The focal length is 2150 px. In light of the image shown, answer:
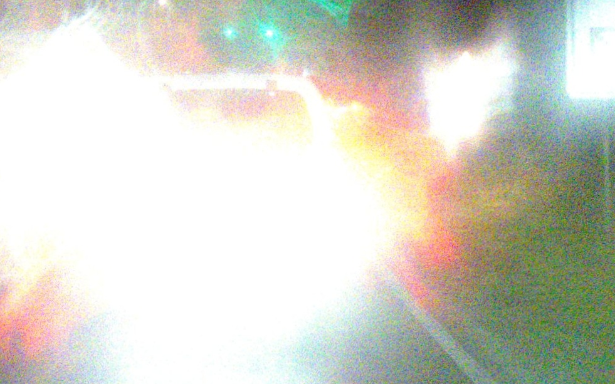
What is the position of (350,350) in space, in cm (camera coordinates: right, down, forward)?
(28, 101, 1380)

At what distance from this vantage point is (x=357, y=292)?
13.8m

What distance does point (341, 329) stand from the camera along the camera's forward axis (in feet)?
45.2

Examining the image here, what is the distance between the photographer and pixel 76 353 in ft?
45.0

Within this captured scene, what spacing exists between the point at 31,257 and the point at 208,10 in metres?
1.94

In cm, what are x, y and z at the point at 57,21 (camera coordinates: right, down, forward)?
(-161, -109, 1375)

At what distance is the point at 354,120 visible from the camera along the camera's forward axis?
13887 millimetres

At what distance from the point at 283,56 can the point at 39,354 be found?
2.46 m

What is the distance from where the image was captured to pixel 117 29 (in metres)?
13.8

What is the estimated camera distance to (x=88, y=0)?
13741mm

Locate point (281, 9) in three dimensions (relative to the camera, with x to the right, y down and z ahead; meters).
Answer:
(-0.17, -1.17, 13.86)

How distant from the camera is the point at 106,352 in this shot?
13.7 metres

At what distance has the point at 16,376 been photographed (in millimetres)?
13571

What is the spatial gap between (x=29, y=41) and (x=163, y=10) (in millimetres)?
889

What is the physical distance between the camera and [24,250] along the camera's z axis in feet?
44.9
